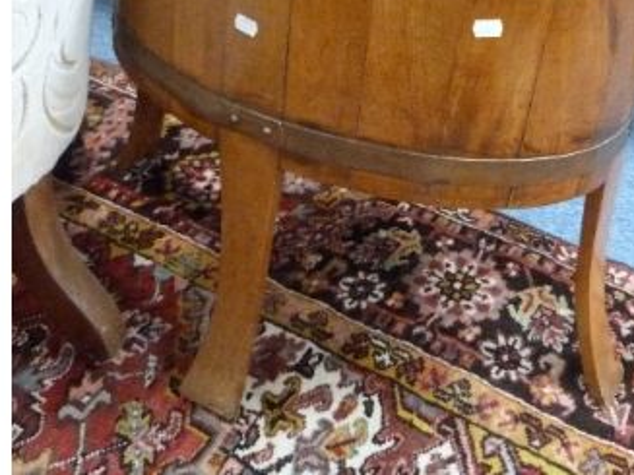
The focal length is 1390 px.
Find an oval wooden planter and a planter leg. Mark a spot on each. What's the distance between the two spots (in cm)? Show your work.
Oval wooden planter: at (384, 0), depth ≈ 135.3 cm
Planter leg: at (237, 272), depth ≈ 153.0 cm
Offset across the image ≈ 32.8 cm
Depth offset = 153.0 − 135.3 = 17.7 cm
Total distance = √(offset across the image² + depth offset²) = √(32.8² + 17.7²) = 37.3 cm
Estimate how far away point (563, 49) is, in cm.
138.4
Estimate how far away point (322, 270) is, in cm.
180.3
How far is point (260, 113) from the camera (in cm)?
144.5
